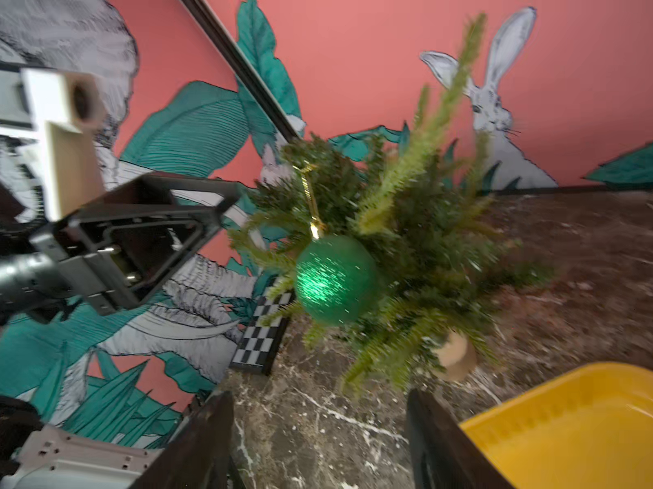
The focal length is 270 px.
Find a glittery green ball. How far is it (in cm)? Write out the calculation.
Position in the image: (336, 287)
Opposite edges: (296, 279), (378, 279)
Size in the image = 378 - 296 = 82 px
Real size: about 5.5 cm
Distance from the camera = focal length * real size / size in the image = 270 * 5.5 / 82 = 18.1 cm
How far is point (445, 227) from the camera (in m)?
0.249
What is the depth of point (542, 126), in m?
0.458
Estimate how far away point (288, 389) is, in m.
0.596
